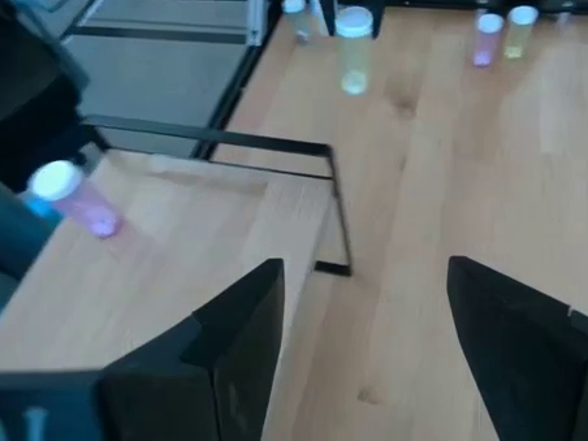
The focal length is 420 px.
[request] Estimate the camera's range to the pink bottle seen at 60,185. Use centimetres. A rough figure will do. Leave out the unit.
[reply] 25
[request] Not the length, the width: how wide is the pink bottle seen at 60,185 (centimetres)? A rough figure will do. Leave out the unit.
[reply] 3
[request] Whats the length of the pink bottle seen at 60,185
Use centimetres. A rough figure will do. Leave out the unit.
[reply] 6
